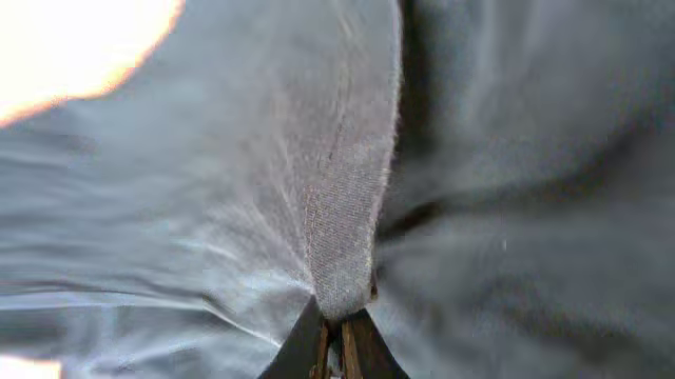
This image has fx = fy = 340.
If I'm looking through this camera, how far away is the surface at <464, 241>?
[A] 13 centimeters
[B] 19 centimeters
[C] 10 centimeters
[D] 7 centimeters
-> [A]
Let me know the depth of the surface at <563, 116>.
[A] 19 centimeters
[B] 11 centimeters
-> [B]
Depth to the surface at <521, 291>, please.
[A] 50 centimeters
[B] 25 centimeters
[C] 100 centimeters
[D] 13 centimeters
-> [D]
